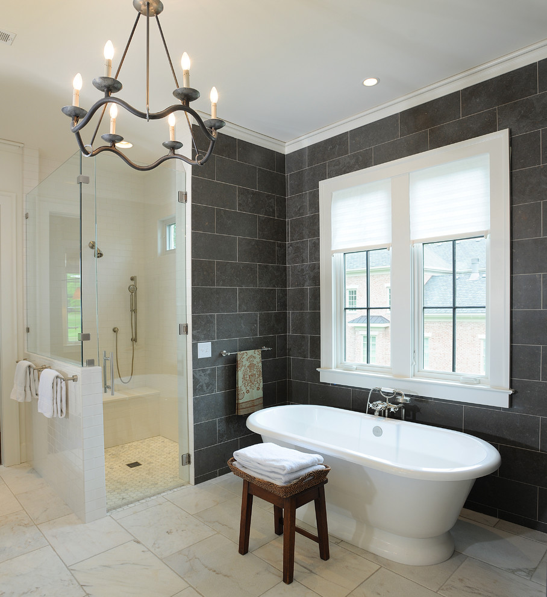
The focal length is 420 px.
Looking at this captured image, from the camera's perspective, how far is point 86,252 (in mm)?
2801

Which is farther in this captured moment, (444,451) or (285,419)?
(285,419)

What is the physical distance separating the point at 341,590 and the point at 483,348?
172cm

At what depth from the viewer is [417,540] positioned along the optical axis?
231 centimetres

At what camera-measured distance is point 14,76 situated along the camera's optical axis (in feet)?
8.88

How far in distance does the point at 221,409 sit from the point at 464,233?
2292mm

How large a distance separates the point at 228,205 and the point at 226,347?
47.2 inches

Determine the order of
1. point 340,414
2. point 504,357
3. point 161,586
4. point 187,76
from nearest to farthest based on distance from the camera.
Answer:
point 187,76, point 161,586, point 504,357, point 340,414

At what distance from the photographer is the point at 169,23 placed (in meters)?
2.23

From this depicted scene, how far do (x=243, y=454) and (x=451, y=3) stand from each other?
8.58ft

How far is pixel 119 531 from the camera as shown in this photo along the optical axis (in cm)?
263

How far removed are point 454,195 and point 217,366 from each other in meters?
2.21

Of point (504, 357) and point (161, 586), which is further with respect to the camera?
point (504, 357)

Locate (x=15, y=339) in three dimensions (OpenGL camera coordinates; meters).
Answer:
(-2.31, -0.37, -3.77)

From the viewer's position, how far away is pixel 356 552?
7.89 feet

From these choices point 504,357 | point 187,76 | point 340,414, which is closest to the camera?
point 187,76

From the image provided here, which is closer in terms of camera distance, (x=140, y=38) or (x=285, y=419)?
(x=140, y=38)

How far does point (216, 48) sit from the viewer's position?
2.48 metres

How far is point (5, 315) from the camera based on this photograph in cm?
371

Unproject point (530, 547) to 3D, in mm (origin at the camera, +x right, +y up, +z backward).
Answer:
(1473, -1424, -2408)

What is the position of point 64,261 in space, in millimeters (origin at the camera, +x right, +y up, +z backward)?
(-1500, 266, -3020)

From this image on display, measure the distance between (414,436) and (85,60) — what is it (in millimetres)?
3199

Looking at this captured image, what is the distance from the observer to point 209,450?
3410 mm
